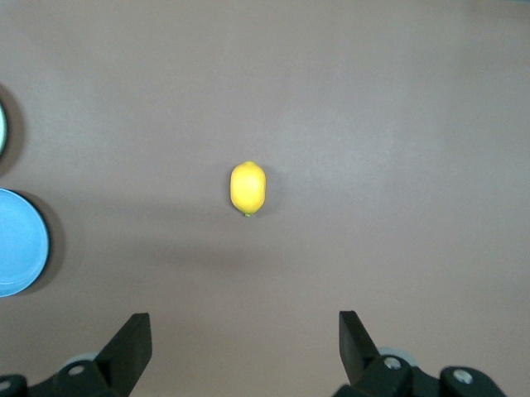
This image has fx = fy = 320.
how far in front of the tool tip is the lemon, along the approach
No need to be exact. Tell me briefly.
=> Looks like 35 cm.
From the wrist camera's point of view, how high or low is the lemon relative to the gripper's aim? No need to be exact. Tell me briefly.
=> Target offset 5 cm up.
